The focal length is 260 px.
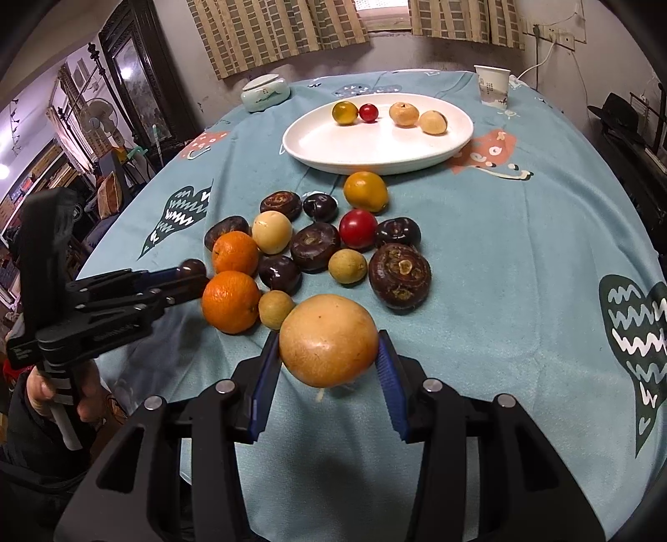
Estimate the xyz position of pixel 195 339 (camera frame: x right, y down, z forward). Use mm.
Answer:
(-112, 56, 188)

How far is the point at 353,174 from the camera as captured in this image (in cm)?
22.3

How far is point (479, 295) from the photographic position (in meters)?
0.15

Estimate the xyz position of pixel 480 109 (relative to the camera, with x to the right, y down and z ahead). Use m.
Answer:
(0.266, -0.287, 0.324)

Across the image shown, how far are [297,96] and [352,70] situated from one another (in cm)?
66.2

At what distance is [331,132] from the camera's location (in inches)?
13.74

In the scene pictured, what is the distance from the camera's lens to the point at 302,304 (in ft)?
0.38

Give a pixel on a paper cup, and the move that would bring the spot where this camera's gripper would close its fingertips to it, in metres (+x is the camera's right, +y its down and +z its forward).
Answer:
[492,86], offset (0.289, -0.368, 0.166)

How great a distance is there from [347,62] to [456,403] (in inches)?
52.64

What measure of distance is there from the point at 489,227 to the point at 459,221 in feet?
0.09

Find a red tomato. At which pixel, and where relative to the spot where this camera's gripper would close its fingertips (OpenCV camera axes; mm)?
(357, 227), offset (20, -71, 64)

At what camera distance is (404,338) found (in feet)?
0.51

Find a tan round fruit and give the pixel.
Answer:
(328,340)

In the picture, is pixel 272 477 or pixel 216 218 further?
pixel 216 218

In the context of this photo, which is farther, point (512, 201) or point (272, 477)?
point (512, 201)

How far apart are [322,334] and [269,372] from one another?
0.03 m

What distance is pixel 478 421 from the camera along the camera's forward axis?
0.06 metres

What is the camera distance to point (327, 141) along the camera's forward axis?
33.1 cm

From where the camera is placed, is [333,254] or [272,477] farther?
[333,254]

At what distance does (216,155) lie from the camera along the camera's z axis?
0.43m
